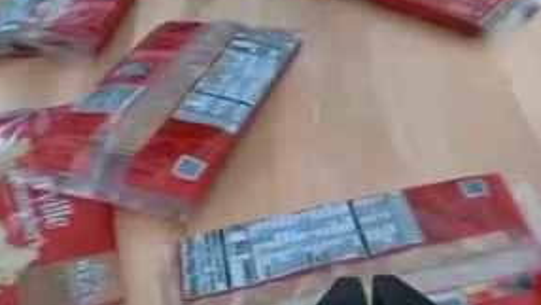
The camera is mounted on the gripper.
* **point (371, 184) distance to camera:** 30.8 cm
* **depth offset point (364, 33) relative to point (464, 175):** 10.8 cm
* **more remote of point (122, 4) and point (231, 40):** point (122, 4)
* **front-most of point (324, 285), point (248, 14):** point (324, 285)
